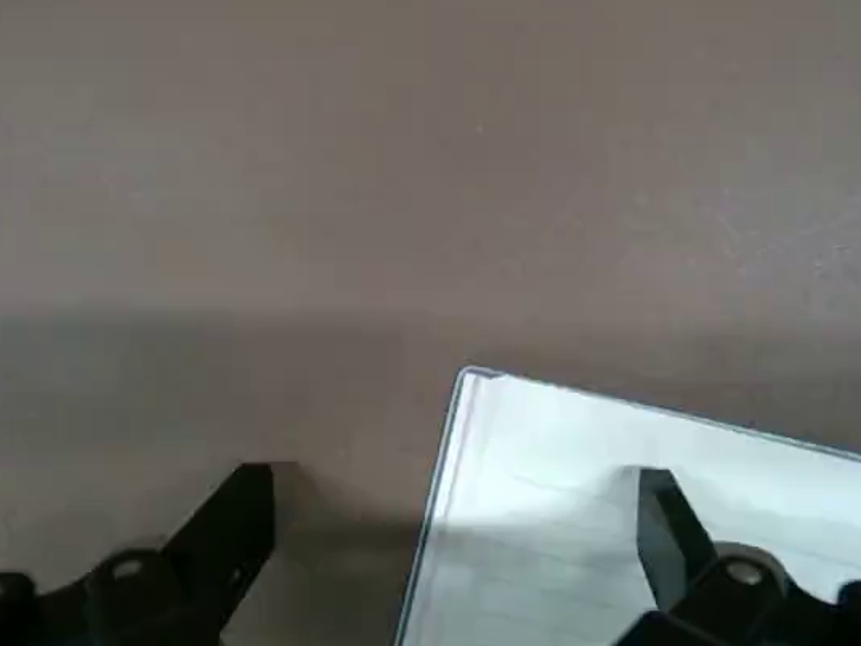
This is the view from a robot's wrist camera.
- How far to the side of the end effector does the page at (553, 488) lie in cm? Positive means left.
= -2.3
- From this vantage point, how far off is the page at (553, 488) in cm?
= 14.1
